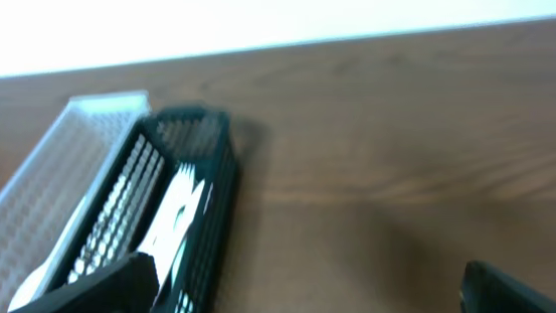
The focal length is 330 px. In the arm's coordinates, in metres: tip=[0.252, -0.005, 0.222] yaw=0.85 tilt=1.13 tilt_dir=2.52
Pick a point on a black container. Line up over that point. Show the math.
Black container: at (176, 137)
Going straight down, the gripper lands: below the image
Offset right in the image ~ -0.209 m
Offset up in the image ~ 0.258 m
Image right, in the arm's axes = (cos(yaw), sin(yaw)) = (cos(0.85), sin(0.85)) = (0.660, 0.751)
Image up, in the arm's axes = (-sin(yaw), cos(yaw)) = (-0.751, 0.660)
Move = offset right * image right + offset up * image up = -0.209 * (0.660, 0.751) + 0.258 * (-0.751, 0.660) = (-0.332, 0.013) m
Target = tip + move = (0.252, -0.005) + (-0.332, 0.013) = (-0.080, 0.008) m
Distance to move = sqrt((-0.332)**2 + 0.013**2) = 0.332 m
Lined up to begin with (within 0.02 m)? 0.332 >= 0.02, so no
